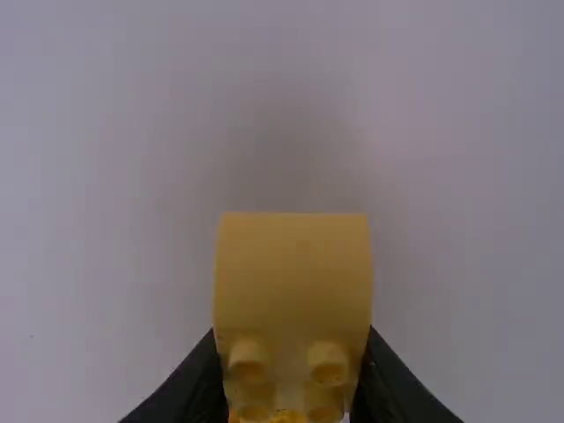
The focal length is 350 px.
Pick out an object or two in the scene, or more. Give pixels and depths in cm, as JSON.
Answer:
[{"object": "yellow block", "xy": [293, 278], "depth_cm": 7.3}]

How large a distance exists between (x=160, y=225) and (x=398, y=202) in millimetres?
98

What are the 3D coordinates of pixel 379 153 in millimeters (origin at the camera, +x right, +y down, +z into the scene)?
(34, -23, 132)

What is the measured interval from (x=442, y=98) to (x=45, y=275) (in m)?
0.182

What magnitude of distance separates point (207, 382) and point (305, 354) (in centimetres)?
2.1

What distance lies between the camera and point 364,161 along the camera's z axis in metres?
0.133

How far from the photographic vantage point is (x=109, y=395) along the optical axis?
16.7cm

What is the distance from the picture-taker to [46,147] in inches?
5.42

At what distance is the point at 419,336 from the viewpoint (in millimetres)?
151

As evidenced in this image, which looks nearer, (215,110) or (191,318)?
(215,110)

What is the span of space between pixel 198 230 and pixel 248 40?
0.076 metres

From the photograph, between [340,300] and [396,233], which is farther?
[396,233]

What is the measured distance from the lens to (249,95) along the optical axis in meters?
0.129

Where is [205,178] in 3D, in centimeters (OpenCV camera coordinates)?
(-3.4, -1.5, 13.8)

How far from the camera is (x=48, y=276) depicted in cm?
15.2

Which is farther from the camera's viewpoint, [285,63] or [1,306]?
[1,306]

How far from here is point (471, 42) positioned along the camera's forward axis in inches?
4.76

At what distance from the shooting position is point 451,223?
5.41 inches
